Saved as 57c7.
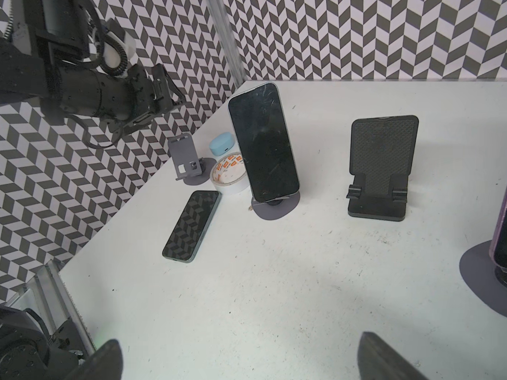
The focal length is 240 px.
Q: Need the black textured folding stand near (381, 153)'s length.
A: 124 mm.
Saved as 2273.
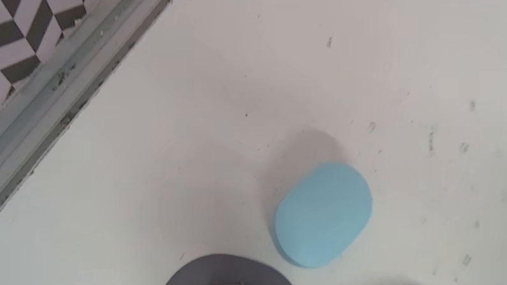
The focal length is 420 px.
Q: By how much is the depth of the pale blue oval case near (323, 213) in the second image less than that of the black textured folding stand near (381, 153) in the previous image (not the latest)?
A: 66 mm.
